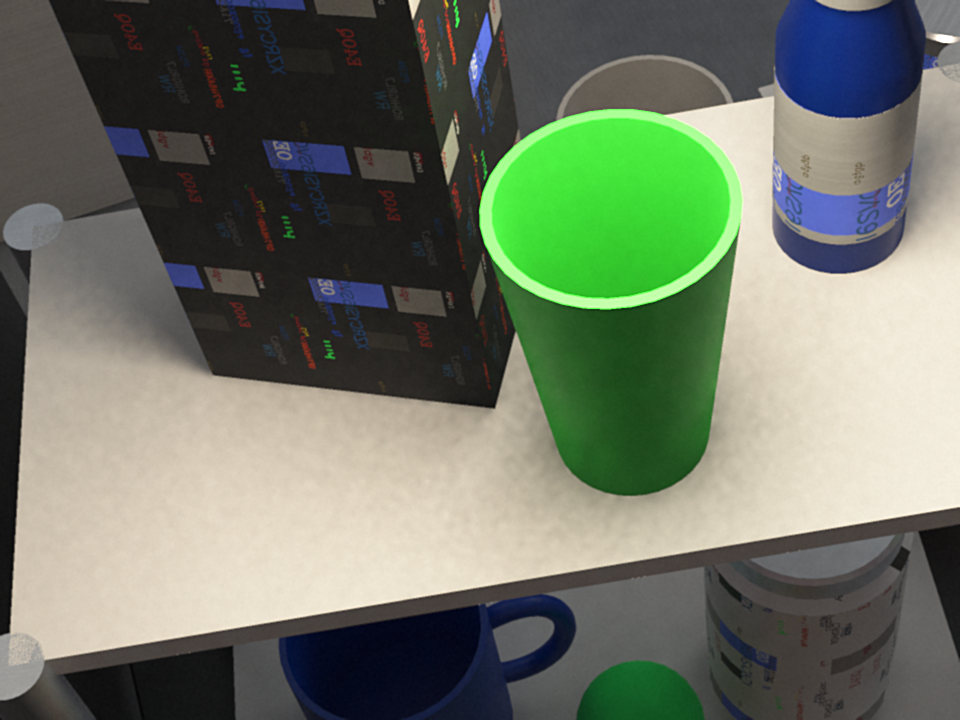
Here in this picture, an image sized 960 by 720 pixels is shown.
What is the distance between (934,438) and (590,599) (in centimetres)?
33.1

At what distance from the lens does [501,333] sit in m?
0.523

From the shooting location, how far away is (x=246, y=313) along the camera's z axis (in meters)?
0.513

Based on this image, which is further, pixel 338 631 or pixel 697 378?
pixel 338 631

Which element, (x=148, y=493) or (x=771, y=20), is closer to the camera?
(x=148, y=493)

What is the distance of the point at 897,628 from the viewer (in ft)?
2.314

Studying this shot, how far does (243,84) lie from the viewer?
42.8cm

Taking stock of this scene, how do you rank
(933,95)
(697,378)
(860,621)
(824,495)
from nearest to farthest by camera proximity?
1. (697,378)
2. (824,495)
3. (933,95)
4. (860,621)

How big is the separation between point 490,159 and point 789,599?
24.9 cm

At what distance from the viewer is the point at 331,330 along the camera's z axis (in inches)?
20.10

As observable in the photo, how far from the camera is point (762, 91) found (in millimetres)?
1002

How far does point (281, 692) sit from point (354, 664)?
3.8cm

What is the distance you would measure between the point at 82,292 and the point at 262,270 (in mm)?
111

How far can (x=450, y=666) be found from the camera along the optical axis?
792 mm

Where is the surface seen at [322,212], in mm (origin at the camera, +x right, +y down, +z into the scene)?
(-43, -41, 464)

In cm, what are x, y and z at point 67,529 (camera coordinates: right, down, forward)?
(-12.7, 5.2, 52.0)

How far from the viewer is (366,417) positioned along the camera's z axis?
531 millimetres
